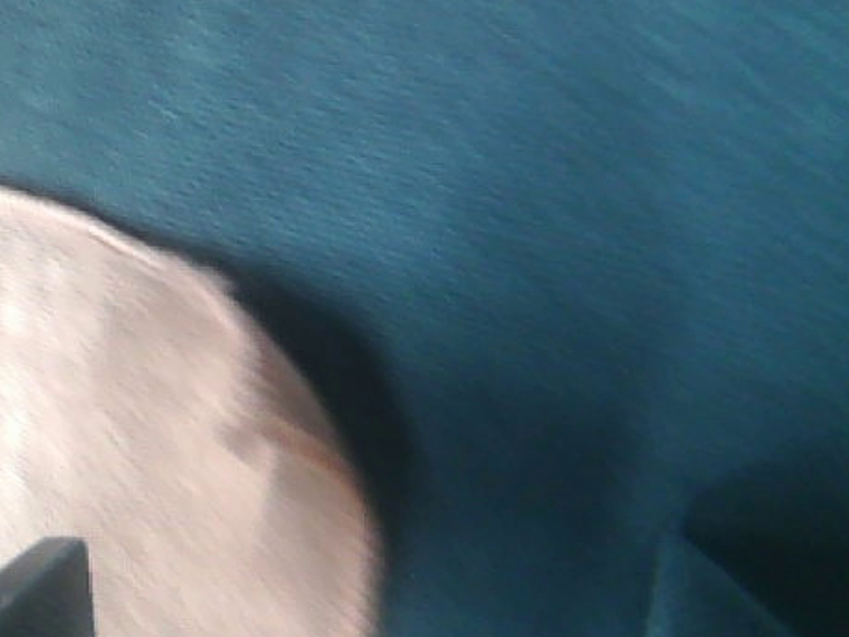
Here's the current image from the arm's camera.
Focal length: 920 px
[request] Distance from the end of the fingers to the blue cloth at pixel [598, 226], please.
Options: 9.8 centimetres | 5.7 centimetres | 3.3 centimetres | 16.8 centimetres
[reply] 5.7 centimetres
